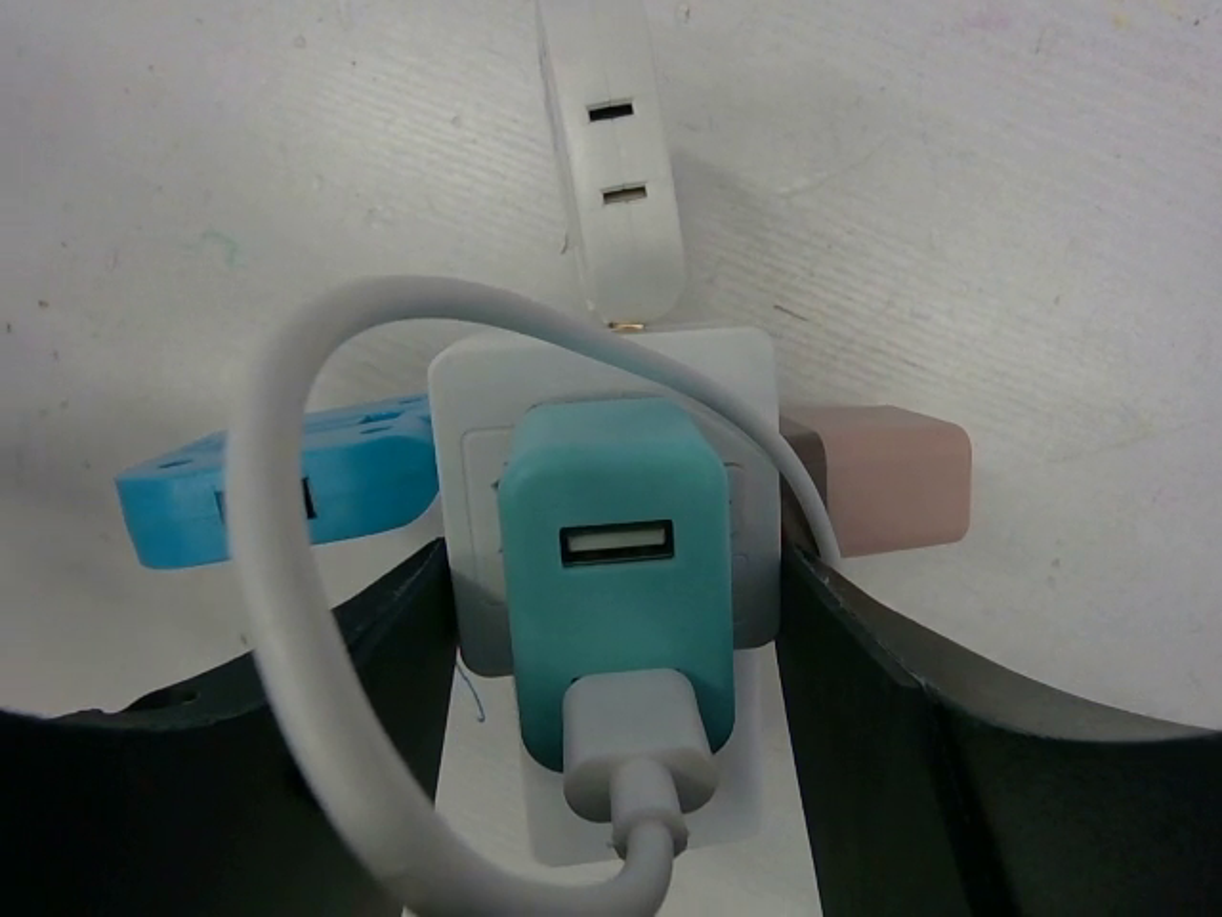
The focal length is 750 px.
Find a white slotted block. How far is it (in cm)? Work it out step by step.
Position in the image: (615, 153)
Endpoints: (561, 166), (666, 149)
Size in pixels = sqrt((666 - 561)**2 + (166 - 149)**2) = 106 px
Real size ~ 1.7 cm
Distance from the camera = focal length * real size / size in pixels = 750 * 1.7 / 106 = 12.0 cm
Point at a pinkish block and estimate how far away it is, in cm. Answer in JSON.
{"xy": [888, 478], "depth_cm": 14.9}
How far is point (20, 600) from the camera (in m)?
0.250
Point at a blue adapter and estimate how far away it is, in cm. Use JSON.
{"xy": [193, 501], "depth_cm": 12.3}
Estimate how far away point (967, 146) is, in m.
0.187
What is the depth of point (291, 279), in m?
0.220
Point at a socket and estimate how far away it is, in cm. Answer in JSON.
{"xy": [737, 384], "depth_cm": 12.5}
